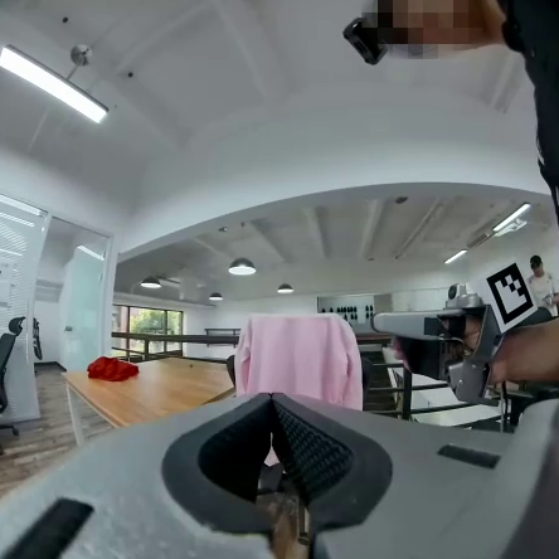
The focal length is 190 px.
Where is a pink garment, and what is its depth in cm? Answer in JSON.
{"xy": [300, 356], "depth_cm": 52.0}
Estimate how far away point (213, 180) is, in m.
1.978
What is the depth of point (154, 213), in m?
2.307
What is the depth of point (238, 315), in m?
7.512
